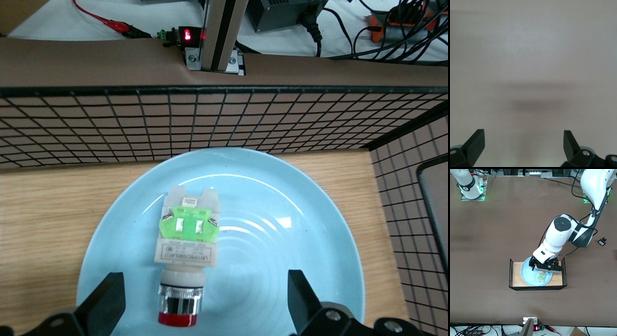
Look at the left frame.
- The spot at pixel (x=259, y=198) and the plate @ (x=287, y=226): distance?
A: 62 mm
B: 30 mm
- B
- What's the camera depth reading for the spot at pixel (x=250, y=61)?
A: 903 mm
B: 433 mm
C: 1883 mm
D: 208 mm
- B
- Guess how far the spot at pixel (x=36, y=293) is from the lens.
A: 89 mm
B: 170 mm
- B
